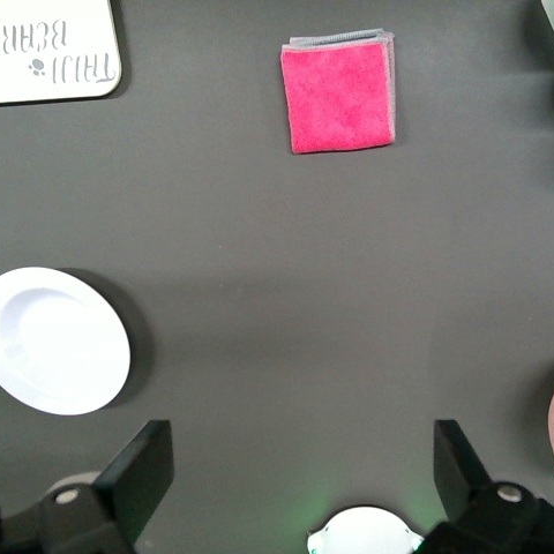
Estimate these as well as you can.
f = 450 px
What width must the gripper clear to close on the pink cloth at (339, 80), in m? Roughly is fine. ~0.12 m.
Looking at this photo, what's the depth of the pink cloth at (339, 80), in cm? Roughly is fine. ~50 cm.
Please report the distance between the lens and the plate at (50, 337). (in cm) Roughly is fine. ~63 cm.
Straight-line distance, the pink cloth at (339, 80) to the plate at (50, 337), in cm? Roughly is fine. ~53 cm.
